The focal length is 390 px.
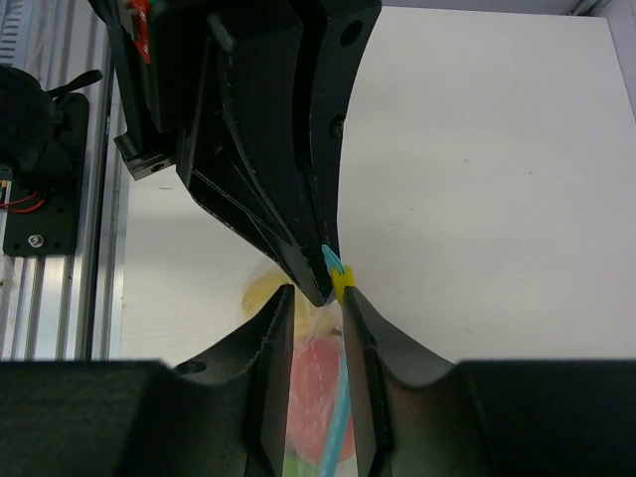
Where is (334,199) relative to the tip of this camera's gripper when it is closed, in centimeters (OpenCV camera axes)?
(0.7, -3.6, 0.0)

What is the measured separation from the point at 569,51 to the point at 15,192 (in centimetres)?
77.0

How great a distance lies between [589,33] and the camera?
0.598 meters

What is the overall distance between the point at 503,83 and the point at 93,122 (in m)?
0.549

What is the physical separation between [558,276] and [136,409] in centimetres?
55.7

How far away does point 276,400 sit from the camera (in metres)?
0.095

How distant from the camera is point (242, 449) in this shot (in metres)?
0.063

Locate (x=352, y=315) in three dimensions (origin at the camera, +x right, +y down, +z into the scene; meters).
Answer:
(0.009, 0.021, 0.114)

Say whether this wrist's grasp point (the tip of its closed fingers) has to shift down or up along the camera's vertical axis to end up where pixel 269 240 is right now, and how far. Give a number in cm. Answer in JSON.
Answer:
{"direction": "up", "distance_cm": 2.0}

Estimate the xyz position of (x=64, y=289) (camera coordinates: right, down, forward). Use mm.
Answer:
(-280, 51, 419)

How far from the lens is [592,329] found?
0.478 m

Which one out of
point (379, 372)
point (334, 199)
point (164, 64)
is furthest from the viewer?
point (334, 199)

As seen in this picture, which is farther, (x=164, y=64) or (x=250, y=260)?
(x=250, y=260)

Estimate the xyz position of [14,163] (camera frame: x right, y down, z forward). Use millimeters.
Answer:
(-272, -70, 340)

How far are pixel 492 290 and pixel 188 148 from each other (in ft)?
1.419

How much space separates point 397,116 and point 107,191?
374 mm

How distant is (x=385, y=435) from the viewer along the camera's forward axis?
6.1cm

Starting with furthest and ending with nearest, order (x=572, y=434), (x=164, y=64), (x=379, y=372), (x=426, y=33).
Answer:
(x=426, y=33) → (x=164, y=64) → (x=379, y=372) → (x=572, y=434)

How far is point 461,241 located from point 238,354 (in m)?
0.448

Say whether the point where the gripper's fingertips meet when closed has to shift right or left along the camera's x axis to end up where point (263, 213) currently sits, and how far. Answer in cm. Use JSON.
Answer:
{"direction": "left", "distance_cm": 2.1}

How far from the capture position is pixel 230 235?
453 mm

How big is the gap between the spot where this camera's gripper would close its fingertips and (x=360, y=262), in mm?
318

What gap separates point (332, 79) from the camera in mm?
116

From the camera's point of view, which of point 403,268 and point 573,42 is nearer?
point 403,268

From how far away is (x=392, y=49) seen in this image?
54.5cm

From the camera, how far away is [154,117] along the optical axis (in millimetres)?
117

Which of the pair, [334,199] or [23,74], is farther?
[23,74]
